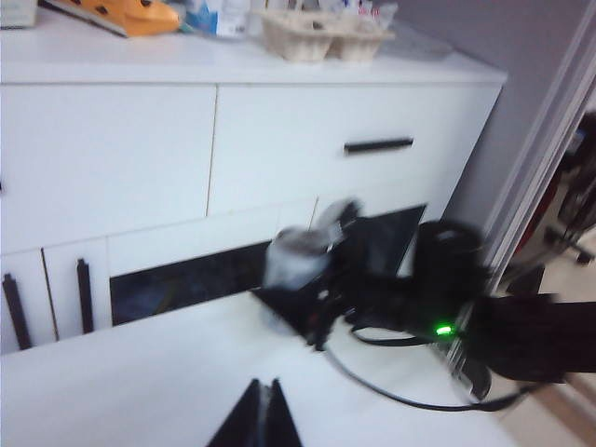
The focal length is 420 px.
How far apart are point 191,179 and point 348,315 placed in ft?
0.91

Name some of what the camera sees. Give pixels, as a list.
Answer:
- black cable (424,405)

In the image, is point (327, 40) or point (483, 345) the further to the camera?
point (327, 40)

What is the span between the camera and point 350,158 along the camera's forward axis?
703 mm

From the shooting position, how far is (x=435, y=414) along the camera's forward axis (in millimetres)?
556

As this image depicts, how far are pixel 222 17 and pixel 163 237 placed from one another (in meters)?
0.30

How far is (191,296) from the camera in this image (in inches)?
27.05

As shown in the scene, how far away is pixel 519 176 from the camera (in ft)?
2.82

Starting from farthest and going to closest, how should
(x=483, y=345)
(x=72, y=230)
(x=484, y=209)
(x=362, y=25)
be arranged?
(x=484, y=209), (x=362, y=25), (x=72, y=230), (x=483, y=345)

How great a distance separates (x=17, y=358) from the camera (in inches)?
19.79

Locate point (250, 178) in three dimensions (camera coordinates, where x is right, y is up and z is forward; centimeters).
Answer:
(-8.0, 6.6, 60.5)

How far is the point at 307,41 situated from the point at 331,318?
357 millimetres

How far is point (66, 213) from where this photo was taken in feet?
1.59

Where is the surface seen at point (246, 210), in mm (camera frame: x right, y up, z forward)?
(-91, 21, 641)

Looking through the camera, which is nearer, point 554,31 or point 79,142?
point 79,142

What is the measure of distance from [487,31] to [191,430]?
84.3cm

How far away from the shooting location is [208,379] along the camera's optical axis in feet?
1.74

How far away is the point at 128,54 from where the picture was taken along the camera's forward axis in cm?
45.9
